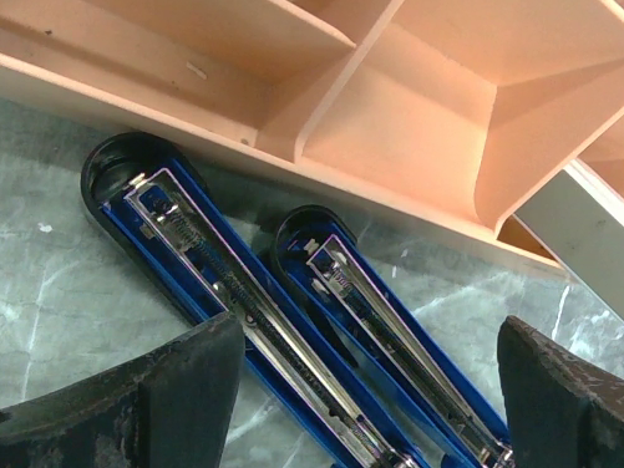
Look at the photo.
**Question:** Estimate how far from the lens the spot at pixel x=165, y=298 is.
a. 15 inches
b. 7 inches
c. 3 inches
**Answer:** b

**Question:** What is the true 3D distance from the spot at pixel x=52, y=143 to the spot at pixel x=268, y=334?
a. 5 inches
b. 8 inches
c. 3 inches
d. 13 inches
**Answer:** c

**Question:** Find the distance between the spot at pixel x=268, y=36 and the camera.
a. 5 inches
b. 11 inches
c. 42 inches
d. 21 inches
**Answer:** a

